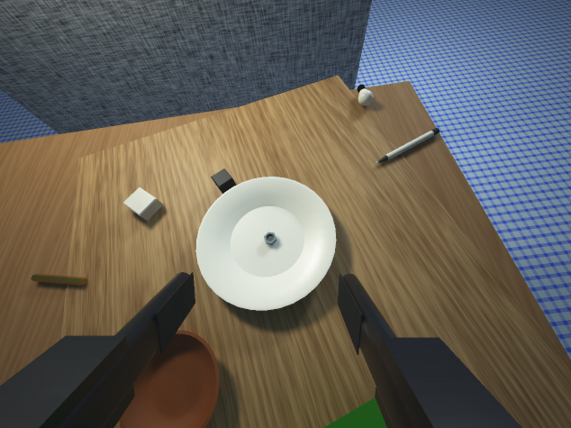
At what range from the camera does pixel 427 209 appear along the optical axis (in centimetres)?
26.3

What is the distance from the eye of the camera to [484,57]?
1.358 metres

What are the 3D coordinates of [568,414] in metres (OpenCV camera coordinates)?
(0.225, 0.160, 0.175)

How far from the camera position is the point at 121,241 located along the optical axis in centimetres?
28.2

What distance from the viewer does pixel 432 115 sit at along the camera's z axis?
3.887ft

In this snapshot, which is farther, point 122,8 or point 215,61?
point 215,61

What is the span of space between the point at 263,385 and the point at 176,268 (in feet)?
0.495

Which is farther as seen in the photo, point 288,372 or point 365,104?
point 365,104

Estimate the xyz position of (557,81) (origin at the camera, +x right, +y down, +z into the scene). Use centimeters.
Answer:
(148.8, -72.0, 121.4)

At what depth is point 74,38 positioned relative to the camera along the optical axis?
48.6cm

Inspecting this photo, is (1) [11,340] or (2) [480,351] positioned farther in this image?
(1) [11,340]

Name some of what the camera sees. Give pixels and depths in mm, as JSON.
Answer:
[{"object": "plate", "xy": [247, 251], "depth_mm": 256}, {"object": "bulb", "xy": [364, 95], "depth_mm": 333}, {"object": "bowl", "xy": [176, 387], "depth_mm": 204}, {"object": "block", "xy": [223, 180], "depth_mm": 283}, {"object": "pen", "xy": [409, 145], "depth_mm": 298}, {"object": "nut", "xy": [267, 235], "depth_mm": 258}]

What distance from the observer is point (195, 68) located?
566mm

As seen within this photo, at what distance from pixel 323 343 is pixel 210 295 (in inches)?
5.00

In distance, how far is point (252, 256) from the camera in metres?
0.253

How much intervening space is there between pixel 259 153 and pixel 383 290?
0.237 m

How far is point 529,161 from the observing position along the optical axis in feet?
3.313

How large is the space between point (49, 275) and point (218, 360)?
23.0 cm
